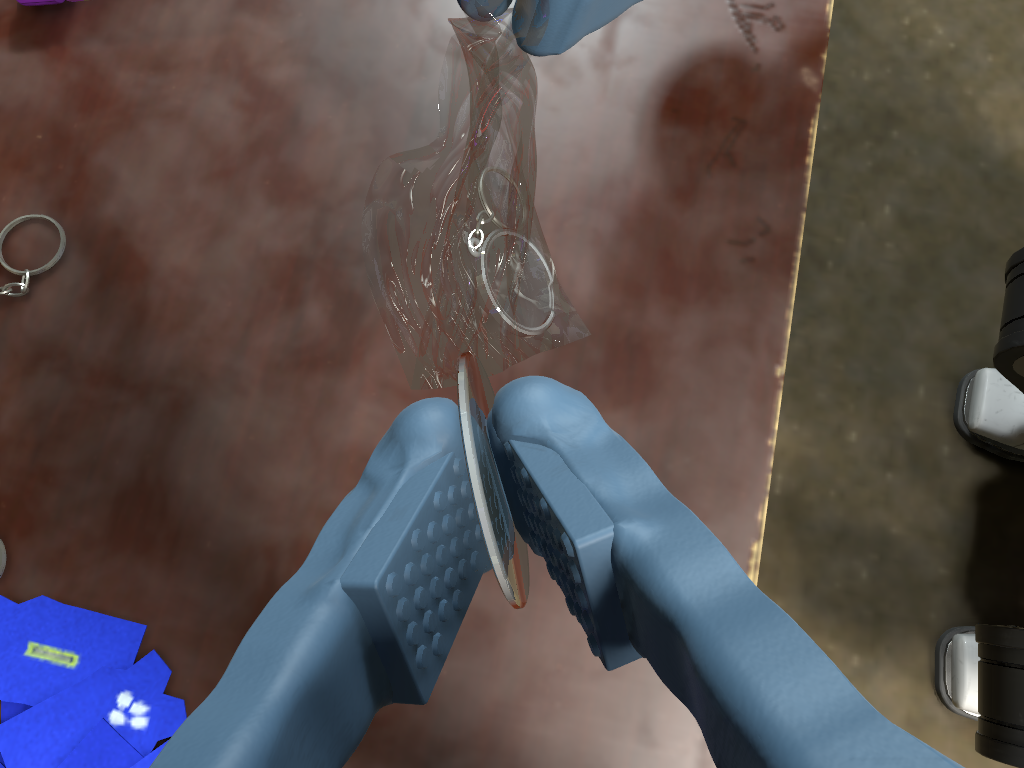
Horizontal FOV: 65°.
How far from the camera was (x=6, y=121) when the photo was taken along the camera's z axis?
385 millimetres

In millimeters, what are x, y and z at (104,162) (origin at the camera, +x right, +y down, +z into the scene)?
(-194, -105, 379)

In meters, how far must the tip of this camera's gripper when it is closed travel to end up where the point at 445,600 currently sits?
0.030

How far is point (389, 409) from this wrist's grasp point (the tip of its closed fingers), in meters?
0.221

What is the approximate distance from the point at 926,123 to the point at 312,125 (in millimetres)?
1084

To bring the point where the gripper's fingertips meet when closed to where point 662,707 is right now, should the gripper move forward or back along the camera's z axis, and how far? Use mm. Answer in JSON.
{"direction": "forward", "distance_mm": 185}

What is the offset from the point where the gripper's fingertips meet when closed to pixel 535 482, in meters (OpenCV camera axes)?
(0.005, 0.001, -0.029)

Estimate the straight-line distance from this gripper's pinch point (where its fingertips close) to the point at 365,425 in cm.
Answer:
22.2

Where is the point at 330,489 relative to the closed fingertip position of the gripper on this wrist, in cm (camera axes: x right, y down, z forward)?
(-7.5, 3.3, 20.7)

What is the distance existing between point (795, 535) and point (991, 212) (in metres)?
0.552

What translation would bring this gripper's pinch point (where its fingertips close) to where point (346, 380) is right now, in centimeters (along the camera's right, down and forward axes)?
(-7.1, -1.4, 21.8)

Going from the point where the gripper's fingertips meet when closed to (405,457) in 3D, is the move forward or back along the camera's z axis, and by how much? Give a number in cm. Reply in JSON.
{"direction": "back", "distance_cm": 1.7}

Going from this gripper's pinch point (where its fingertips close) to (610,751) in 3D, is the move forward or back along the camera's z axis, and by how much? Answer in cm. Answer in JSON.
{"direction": "forward", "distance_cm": 18.1}

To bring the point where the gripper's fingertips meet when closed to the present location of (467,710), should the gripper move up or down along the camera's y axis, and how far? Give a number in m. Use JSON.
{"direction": "down", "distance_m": 0.119}

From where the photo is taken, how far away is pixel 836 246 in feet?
3.681

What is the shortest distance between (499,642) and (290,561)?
93 millimetres

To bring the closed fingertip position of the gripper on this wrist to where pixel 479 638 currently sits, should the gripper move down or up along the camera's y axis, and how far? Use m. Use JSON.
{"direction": "down", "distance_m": 0.092}

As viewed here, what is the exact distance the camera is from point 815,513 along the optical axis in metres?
1.032

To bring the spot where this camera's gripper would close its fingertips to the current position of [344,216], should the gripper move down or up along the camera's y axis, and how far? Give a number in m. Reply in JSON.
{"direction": "up", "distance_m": 0.091}

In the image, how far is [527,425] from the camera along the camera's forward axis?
0.382 feet
